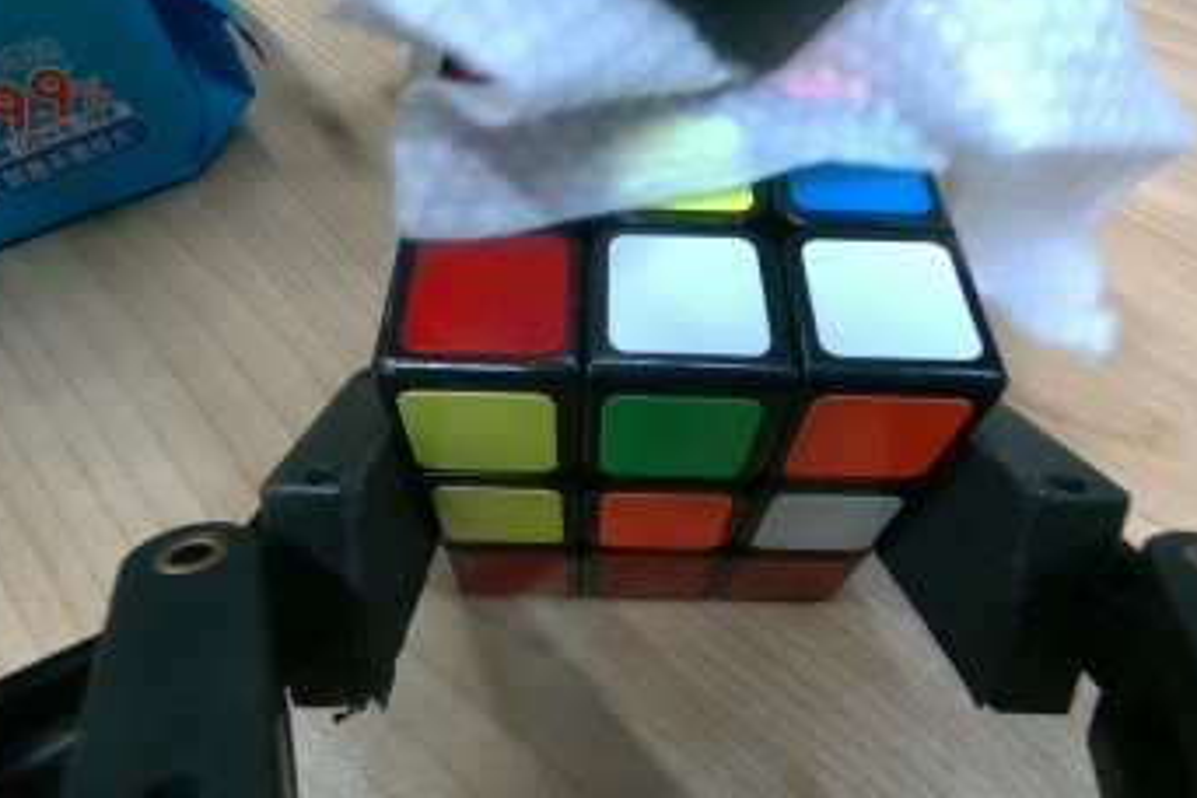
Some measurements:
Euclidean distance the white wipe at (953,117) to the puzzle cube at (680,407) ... 4.5 centimetres
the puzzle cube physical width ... 5.3 centimetres
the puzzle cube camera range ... 6.6 centimetres
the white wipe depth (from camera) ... 7.9 centimetres
